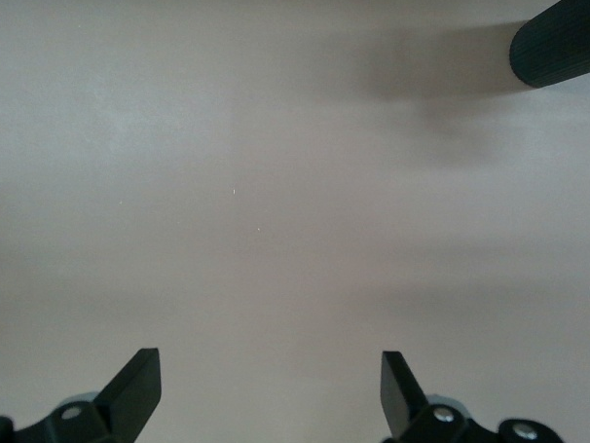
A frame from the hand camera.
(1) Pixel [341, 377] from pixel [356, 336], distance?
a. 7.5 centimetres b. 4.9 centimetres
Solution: a.
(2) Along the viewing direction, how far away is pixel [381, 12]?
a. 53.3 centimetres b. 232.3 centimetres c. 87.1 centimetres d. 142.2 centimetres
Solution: a.
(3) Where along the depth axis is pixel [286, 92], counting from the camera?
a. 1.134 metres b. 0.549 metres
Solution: b.
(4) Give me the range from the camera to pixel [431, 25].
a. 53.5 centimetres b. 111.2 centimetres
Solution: a.
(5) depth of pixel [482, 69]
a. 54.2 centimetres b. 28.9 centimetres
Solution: a.
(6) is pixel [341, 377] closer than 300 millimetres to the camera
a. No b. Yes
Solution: a.
